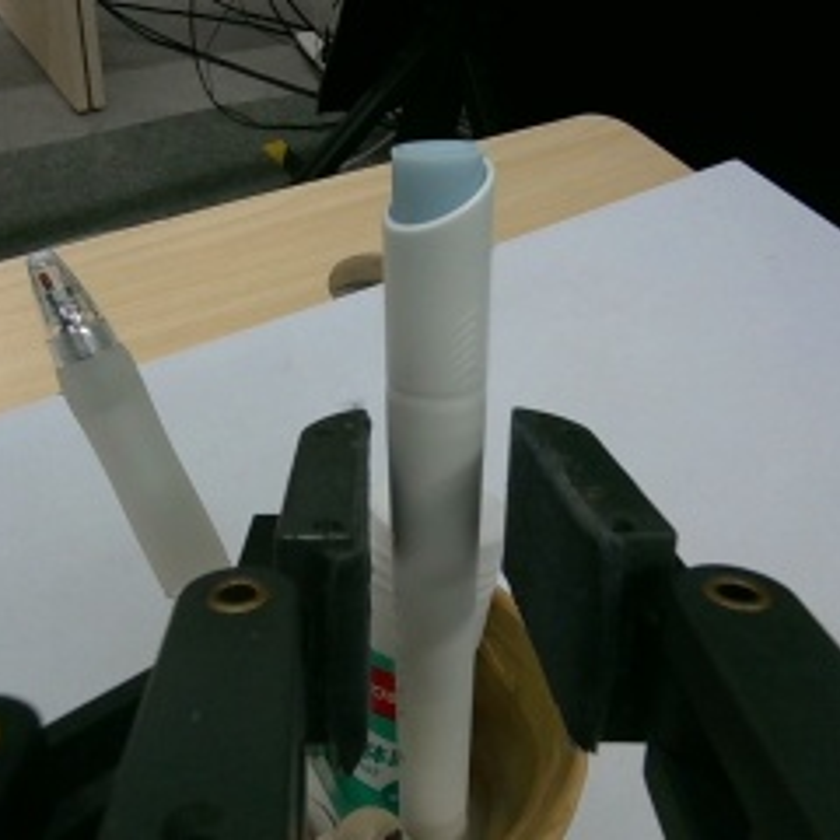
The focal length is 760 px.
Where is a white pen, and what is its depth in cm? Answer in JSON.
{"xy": [103, 386], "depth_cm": 11.1}
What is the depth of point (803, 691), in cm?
5.7
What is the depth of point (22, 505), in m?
0.234
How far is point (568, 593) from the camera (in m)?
0.083
